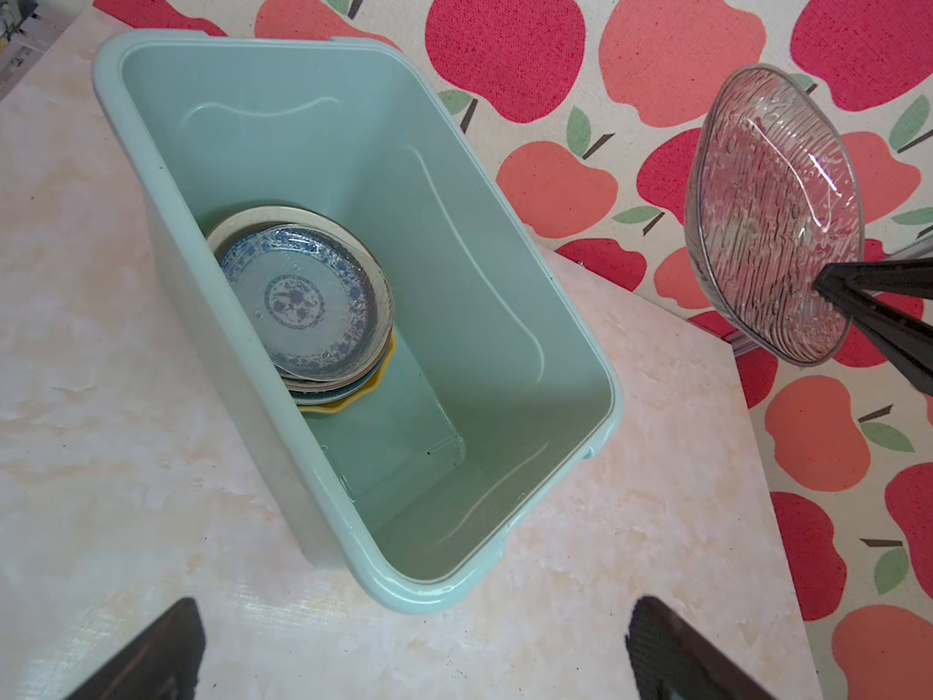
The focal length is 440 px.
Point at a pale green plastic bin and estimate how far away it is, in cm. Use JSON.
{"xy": [403, 482], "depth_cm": 44.1}
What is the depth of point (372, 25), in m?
0.493
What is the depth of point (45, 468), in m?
0.320
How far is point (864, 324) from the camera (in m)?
0.255
